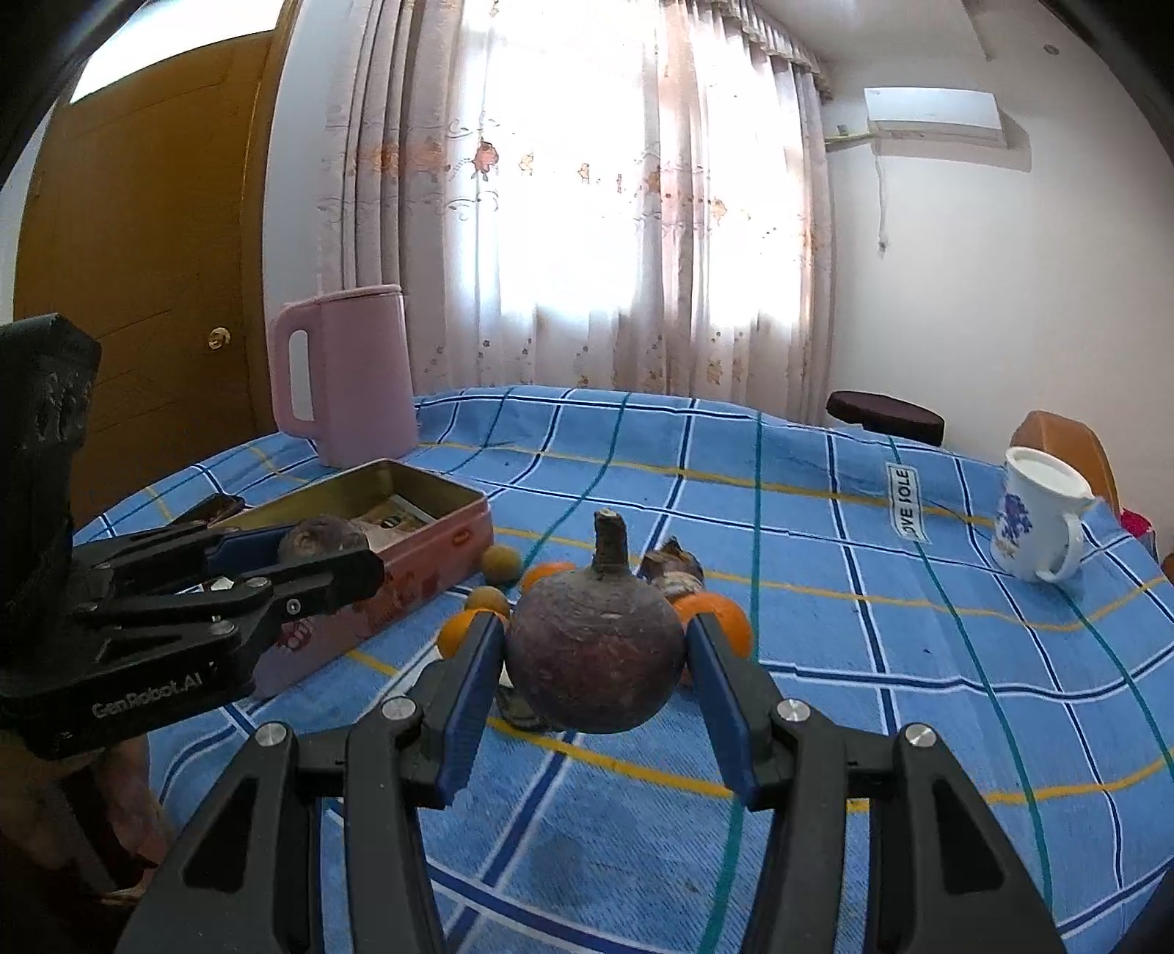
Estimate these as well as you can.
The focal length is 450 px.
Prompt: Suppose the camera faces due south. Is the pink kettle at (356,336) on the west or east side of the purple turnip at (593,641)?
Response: east

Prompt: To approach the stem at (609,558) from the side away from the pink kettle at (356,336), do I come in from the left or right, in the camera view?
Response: right

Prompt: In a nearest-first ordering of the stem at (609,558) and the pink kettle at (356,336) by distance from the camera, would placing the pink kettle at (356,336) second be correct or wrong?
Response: correct

